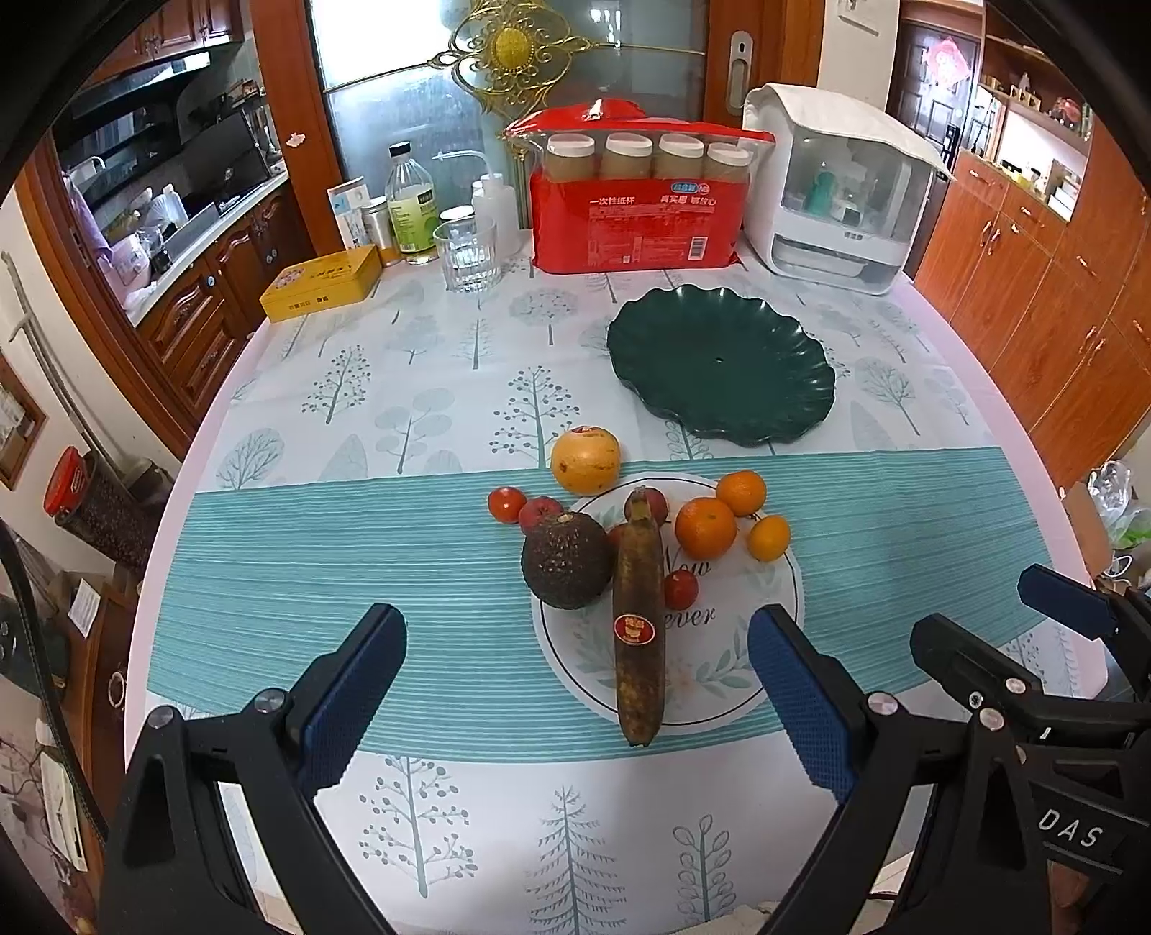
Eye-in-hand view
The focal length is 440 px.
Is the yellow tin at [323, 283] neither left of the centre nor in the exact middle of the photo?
No
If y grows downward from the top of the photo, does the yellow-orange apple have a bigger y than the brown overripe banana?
No
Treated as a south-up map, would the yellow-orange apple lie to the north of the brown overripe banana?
No
